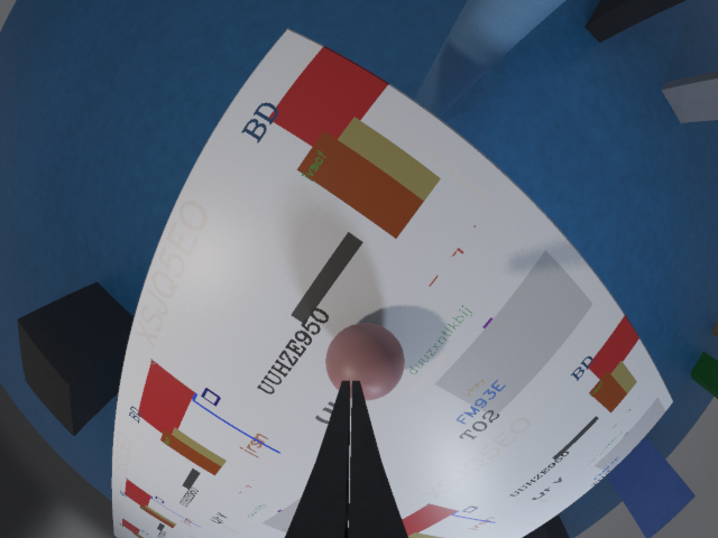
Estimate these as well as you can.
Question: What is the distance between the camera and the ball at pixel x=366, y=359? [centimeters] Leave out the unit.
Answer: 16.1

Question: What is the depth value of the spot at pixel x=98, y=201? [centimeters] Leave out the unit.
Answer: 104.7

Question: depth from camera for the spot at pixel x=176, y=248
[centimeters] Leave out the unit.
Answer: 19.5

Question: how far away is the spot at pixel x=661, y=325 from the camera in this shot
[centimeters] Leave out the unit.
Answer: 114.7

